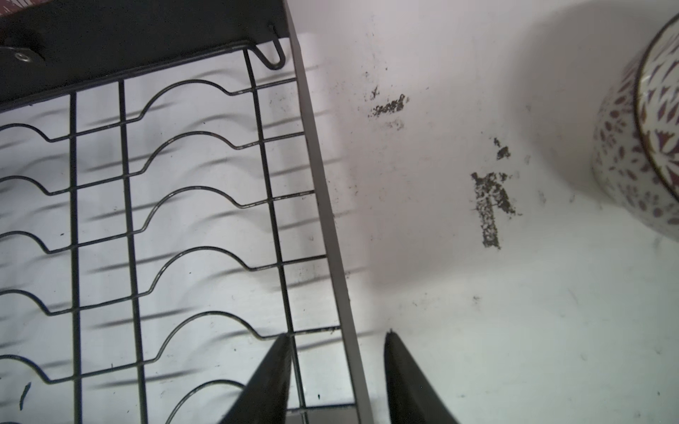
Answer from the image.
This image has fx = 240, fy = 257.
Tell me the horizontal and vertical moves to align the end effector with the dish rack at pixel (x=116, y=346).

5.5 inches to the left, 2.2 inches down.

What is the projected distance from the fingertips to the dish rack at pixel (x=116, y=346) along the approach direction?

1.5 inches.

